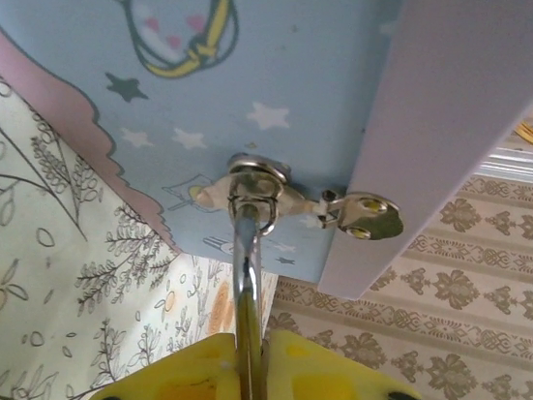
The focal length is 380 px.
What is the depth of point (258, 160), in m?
0.069
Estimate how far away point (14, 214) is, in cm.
7.1
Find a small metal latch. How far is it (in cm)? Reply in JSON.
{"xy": [257, 179], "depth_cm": 7.1}
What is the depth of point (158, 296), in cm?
14.8
